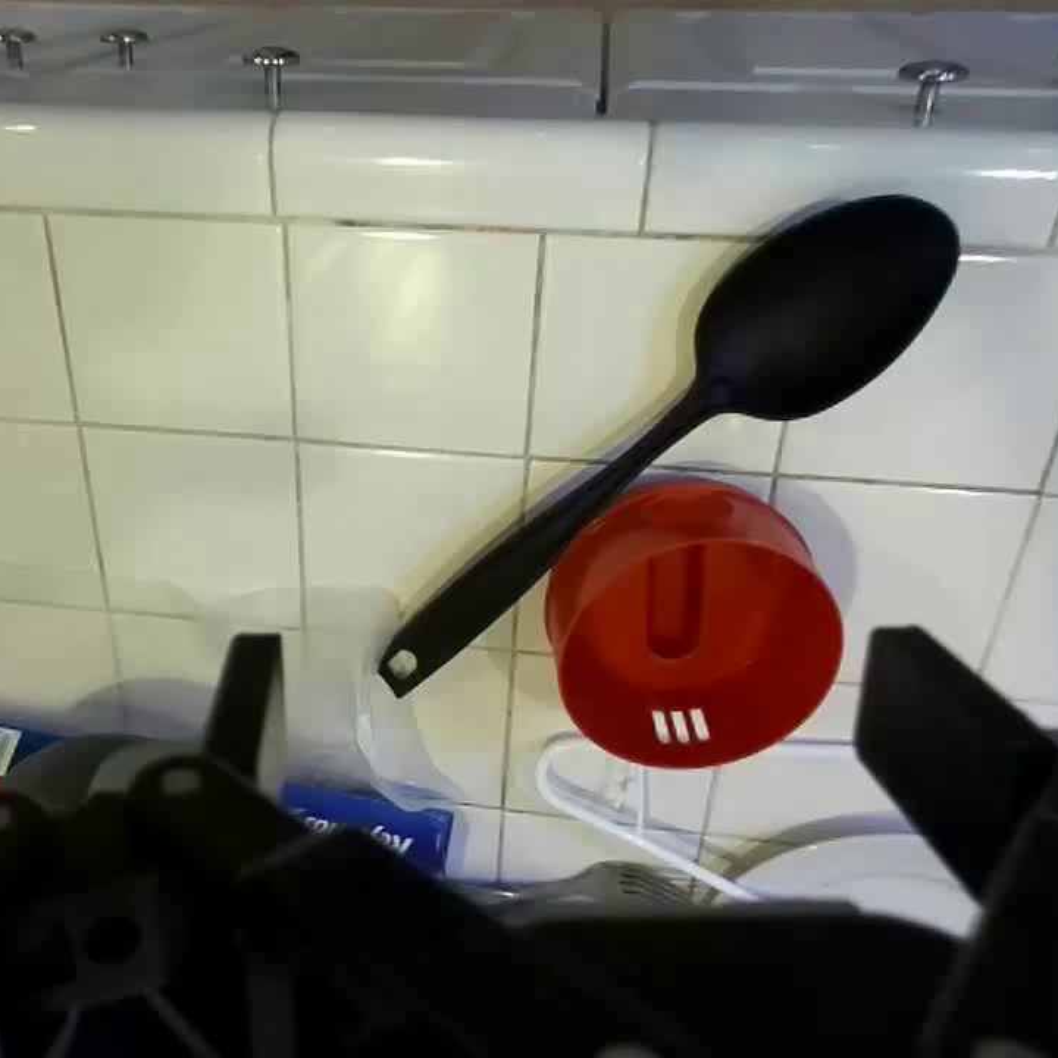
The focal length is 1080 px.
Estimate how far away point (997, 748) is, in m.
0.126
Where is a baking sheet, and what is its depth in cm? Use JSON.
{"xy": [334, 720], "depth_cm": 60.6}
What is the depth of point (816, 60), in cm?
45.2
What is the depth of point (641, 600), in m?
0.510
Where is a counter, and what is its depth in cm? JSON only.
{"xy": [194, 324], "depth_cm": 50.1}
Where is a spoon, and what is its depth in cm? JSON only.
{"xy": [753, 353], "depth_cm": 43.9}
